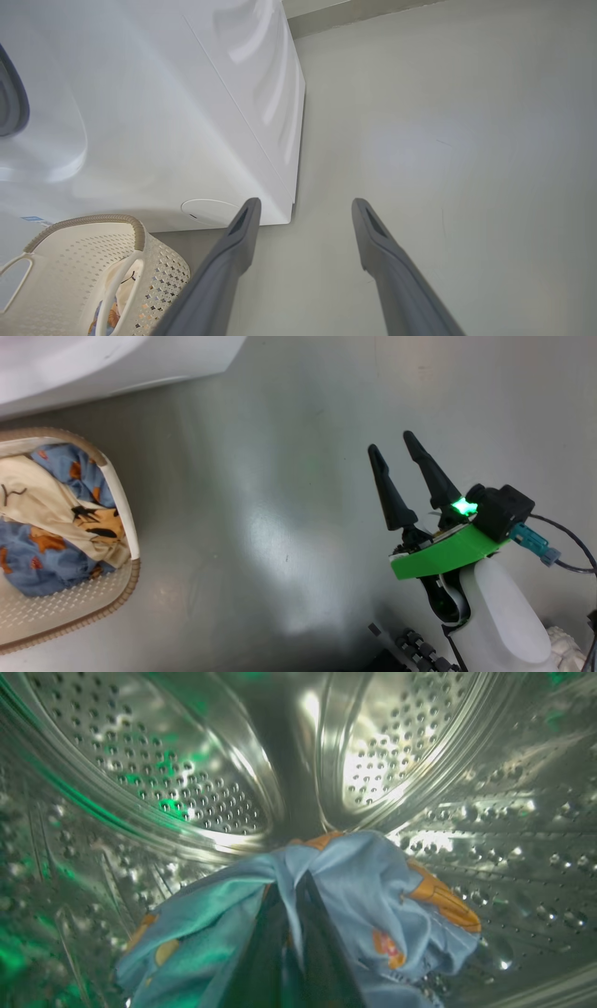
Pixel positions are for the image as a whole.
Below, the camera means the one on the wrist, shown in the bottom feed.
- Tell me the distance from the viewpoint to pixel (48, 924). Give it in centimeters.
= 17.4
